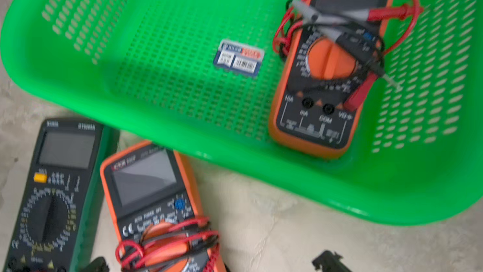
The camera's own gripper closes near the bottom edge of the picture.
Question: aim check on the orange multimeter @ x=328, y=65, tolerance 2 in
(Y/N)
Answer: N

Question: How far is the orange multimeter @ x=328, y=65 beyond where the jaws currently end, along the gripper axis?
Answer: 0.147 m

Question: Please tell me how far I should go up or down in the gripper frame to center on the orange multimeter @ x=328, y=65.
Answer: up by 0.061 m

